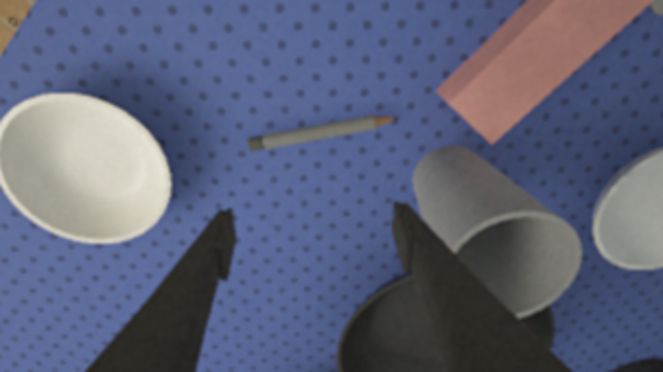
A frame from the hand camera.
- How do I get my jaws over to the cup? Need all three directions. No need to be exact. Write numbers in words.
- four inches right; two inches down; two inches forward
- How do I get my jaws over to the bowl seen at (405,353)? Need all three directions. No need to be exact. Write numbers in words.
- three inches right; eight inches down; four inches forward
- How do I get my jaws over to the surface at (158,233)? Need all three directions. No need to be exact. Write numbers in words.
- four inches left; three inches down; four inches forward
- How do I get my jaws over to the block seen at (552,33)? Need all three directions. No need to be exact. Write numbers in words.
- five inches right; two inches up; three inches forward
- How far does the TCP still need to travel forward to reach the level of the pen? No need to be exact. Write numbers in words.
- four inches
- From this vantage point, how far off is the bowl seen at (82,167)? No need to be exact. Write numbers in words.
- ten inches
